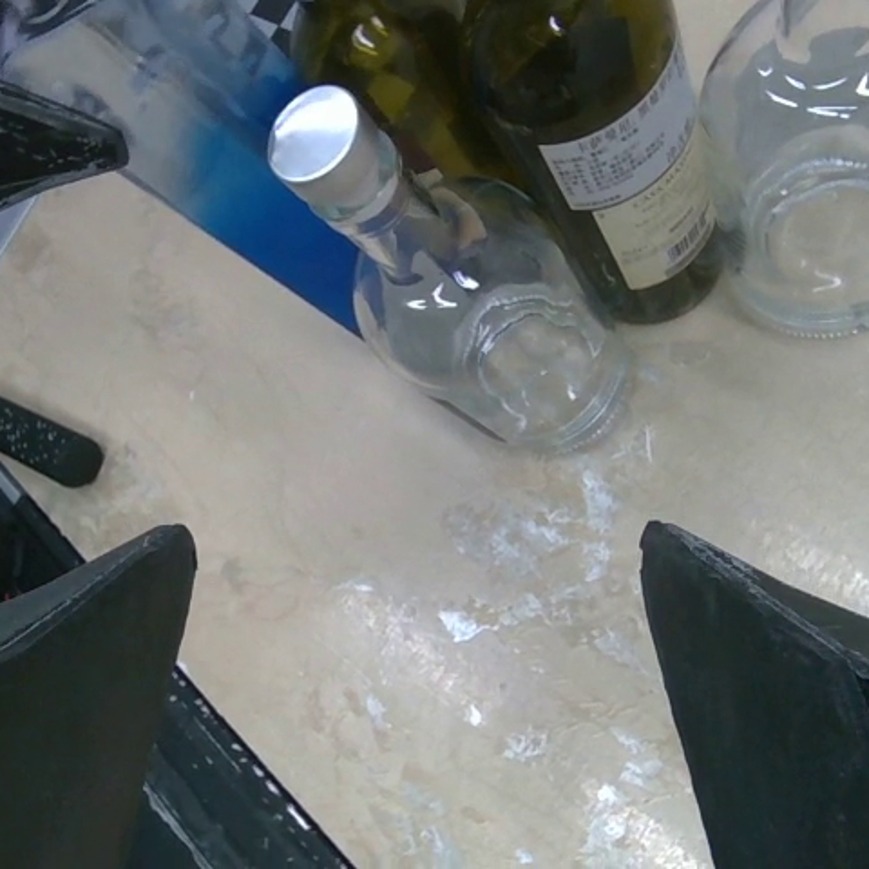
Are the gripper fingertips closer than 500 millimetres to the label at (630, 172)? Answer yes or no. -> Yes
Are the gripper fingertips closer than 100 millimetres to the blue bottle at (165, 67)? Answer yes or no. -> No
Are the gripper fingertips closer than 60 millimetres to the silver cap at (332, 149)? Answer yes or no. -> No
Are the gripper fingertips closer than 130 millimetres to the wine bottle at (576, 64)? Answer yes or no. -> No
